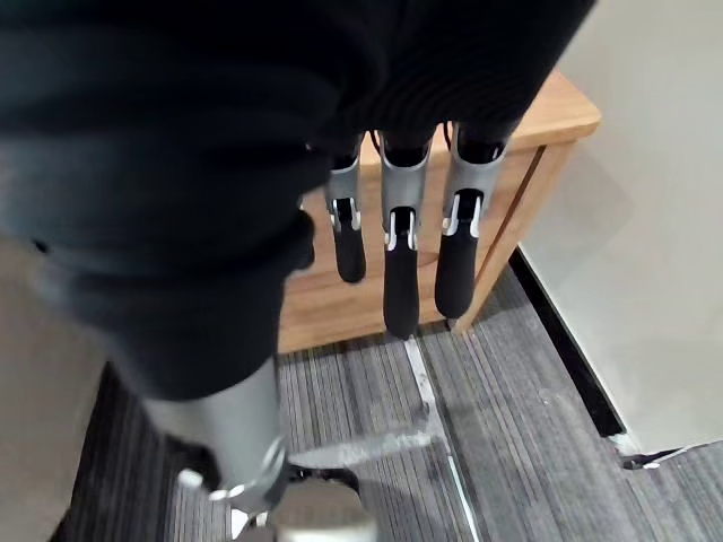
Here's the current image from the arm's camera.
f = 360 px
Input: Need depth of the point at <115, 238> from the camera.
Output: 3.3 in
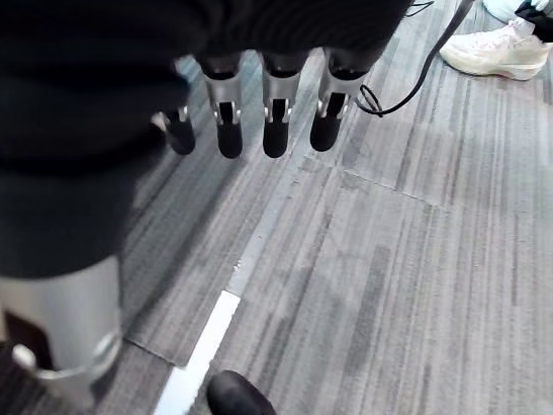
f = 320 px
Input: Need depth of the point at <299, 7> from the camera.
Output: 2.6 in
